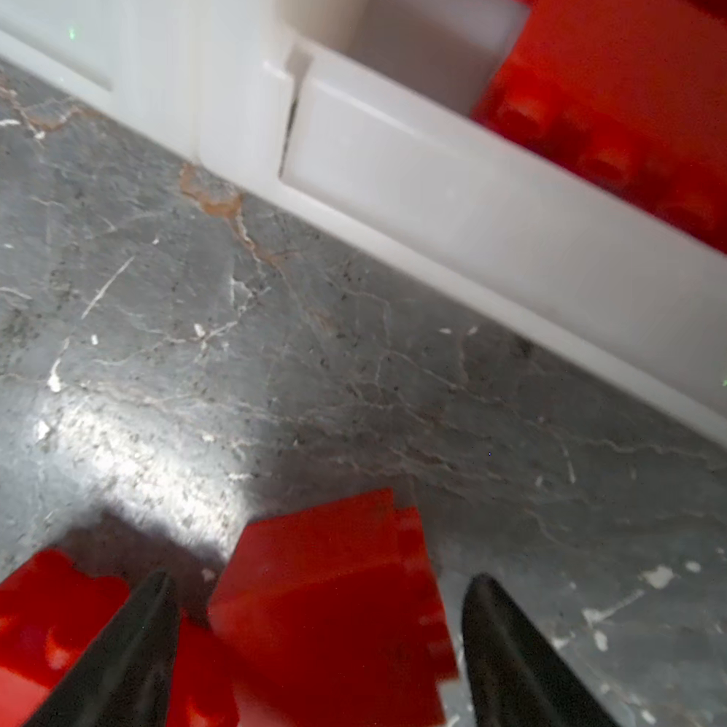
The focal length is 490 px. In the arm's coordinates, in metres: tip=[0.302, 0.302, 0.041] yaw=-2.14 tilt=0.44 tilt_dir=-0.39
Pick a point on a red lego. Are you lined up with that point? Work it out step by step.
Red lego: at (325, 609)
Spot straight below the gripper: (334, 596)
Offset right in the image ≈ -0.001 m
Offset up in the image ≈ 0.000 m
Image right, in the arm's axes = (cos(yaw), sin(yaw)) = (cos(-2.14), sin(-2.14)) = (-0.539, -0.842)
Image up, in the arm's axes = (-sin(yaw), cos(yaw)) = (0.842, -0.539)
Move = offset right · image right + offset up · image up = -0.001 · (-0.539, -0.842) + 0.000 · (0.842, -0.539) = (0.001, 0.001) m
Target = tip + move = (0.302, 0.302) + (0.001, 0.001) = (0.303, 0.303) m
Length of the move = √(0.001² + 0.001²) = 0.001 m
Lined up (within 0.02 m)? 0.001 < 0.02, so yes
